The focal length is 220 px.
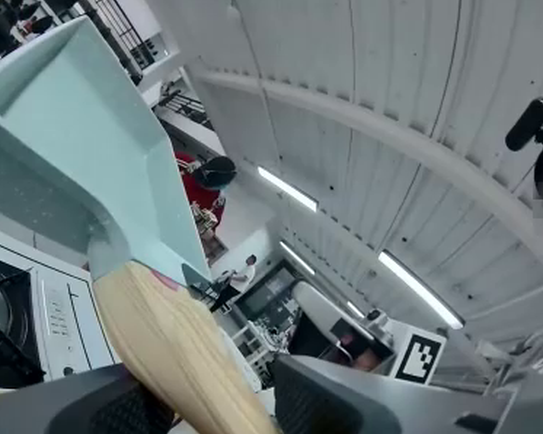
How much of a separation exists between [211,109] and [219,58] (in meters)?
1.129

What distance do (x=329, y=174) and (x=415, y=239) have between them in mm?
1369

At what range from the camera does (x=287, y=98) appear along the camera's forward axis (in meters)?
2.337

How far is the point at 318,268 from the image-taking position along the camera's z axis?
5.052 m

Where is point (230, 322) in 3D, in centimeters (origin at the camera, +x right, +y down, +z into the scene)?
(-96.7, 267.5, 509.3)

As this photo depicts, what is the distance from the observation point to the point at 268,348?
9.968 feet

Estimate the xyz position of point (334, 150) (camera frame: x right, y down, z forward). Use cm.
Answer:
(76.8, -80.8, 272.9)

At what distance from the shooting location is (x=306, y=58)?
201.5 centimetres

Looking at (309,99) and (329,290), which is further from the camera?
(329,290)

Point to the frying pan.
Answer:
[66, 156]

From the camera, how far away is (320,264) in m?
5.110

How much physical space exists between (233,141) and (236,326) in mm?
4384

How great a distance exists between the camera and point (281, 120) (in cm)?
305.0

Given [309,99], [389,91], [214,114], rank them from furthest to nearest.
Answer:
[214,114]
[309,99]
[389,91]

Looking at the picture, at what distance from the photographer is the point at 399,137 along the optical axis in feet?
5.566

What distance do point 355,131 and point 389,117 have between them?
0.450m

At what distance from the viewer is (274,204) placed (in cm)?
500.3

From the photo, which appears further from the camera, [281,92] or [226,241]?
[226,241]

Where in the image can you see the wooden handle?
(191,391)
